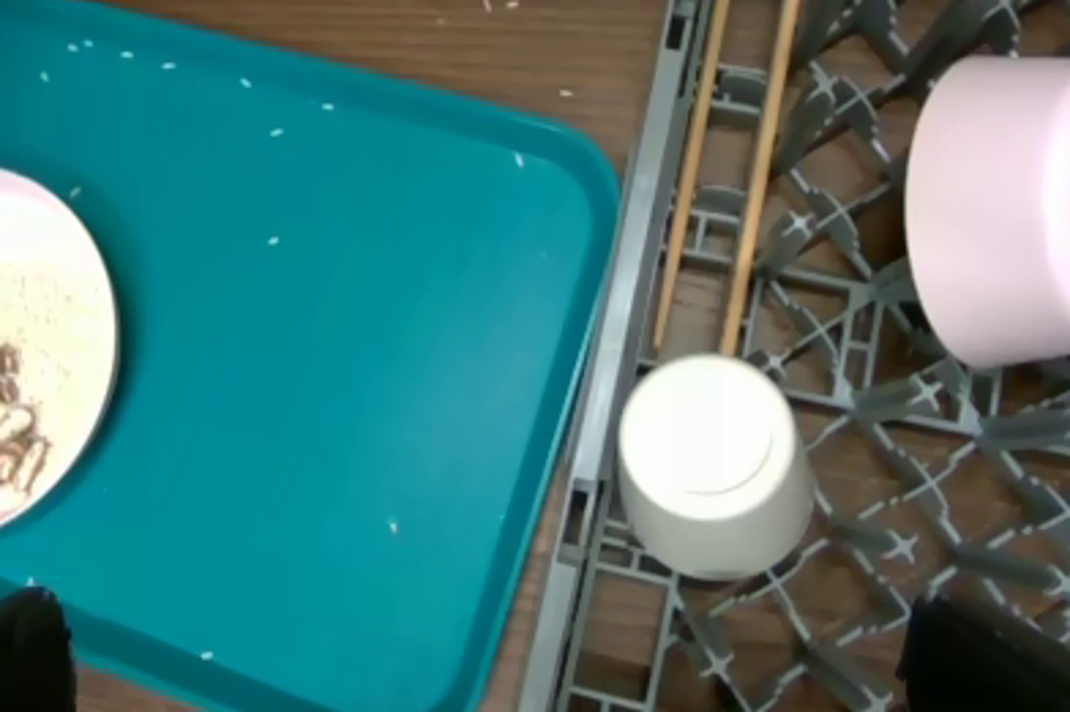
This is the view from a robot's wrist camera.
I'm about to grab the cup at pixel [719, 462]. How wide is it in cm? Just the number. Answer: 6.2
